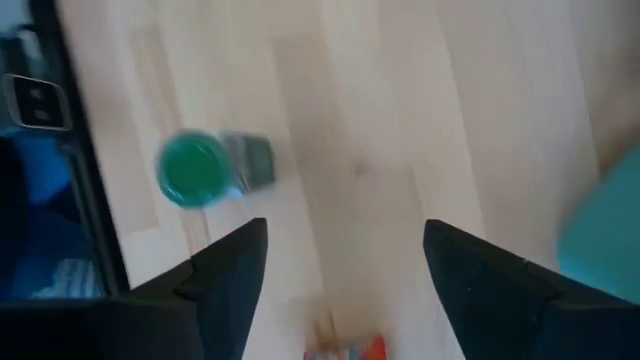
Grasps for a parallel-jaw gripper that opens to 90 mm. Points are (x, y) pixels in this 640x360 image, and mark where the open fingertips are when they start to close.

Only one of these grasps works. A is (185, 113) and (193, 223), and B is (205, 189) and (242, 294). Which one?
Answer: A

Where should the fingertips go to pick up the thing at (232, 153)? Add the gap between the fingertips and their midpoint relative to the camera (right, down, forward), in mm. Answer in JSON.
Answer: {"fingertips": [[208, 117], [224, 218]], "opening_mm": 66, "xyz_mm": [-66, -6, 210]}

